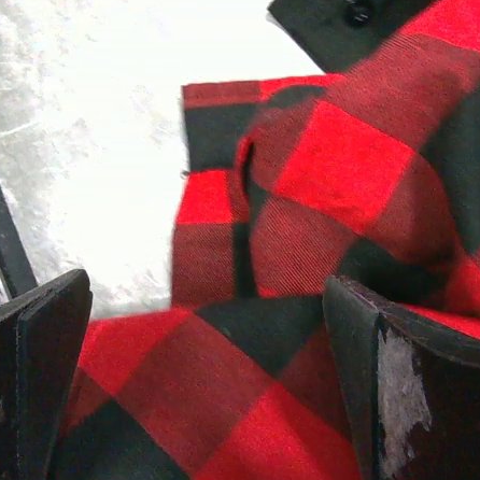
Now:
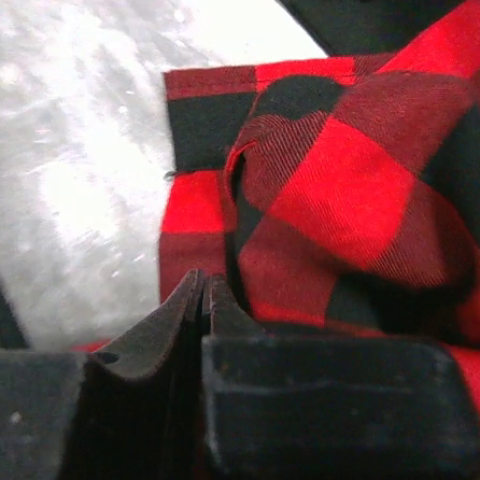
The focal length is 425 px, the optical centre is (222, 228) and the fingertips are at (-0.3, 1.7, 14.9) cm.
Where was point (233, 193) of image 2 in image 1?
[243, 178]
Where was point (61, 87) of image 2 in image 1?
[93, 98]
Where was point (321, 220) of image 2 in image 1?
[320, 189]
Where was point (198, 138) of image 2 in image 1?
[210, 141]
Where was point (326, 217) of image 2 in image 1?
[325, 189]
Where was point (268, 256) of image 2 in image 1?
[275, 230]
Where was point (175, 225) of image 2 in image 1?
[189, 217]
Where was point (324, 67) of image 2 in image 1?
[322, 80]
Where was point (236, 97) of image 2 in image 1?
[243, 106]
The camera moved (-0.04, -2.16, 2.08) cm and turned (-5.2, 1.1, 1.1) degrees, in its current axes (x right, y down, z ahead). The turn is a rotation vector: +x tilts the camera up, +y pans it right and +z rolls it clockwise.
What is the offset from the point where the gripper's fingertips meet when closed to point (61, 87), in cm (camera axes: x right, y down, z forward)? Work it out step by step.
Same point in image 1: (93, 98)
Lens distortion: small
With the camera's turn undone = (93, 98) rotated by (5.2, -1.1, -1.1) degrees = (77, 56)
Disparity in y = 56 - 87 = -31 px
Pixels from centre = 56 - 228 = -172 px
Depth = (focal length * move down - pixels from centre * move ahead) / disparity = (425 * (-2.16) - (-172) * 2.08) / (-31) = (-918 - (-357.76)) / (-31) = -560.24 / (-31) = 18.1 cm
Right of the camera = (x - centre x) * depth / focal length = (61 - 222) * 18.1 / 425 = -6.9 cm
Down from the camera = (y - centre y) * depth / focal length = (87 - 228) * 18.1 / 425 = -6.0 cm
From the fingertips = (right, down, depth) - fingertips = (-6.9, -6.0, 18.1) - (-0.3, 1.7, 14.9) = (-6.6, -7.7, 3.2) cm
Between the fingers? no
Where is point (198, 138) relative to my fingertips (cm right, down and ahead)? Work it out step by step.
Same point in image 1: (210, 141)
Lens distortion: small
With the camera's turn undone = (210, 141) rotated by (5.2, -1.1, -1.1) degrees = (199, 100)
Disparity in y = 100 - 138 = -38 px
Pixels from centre = 100 - 228 = -128 px
Depth = (focal length * move down - pixels from centre * move ahead) / disparity = (425 * (-2.16) - (-128) * 2.08) / (-38) = (-918 - (-266.24)) / (-38) = -651.76 / (-38) = 17.2 cm
Right of the camera = (x - centre x) * depth / focal length = (198 - 222) * 17.2 / 425 = -1.0 cm
Down from the camera = (y - centre y) * depth / focal length = (138 - 228) * 17.2 / 425 = -3.6 cm
From the fingertips = (right, down, depth) - fingertips = (-1.0, -3.6, 17.2) - (-0.3, 1.7, 14.9) = (-0.7, -5.3, 2.3) cm
Between the fingers? no
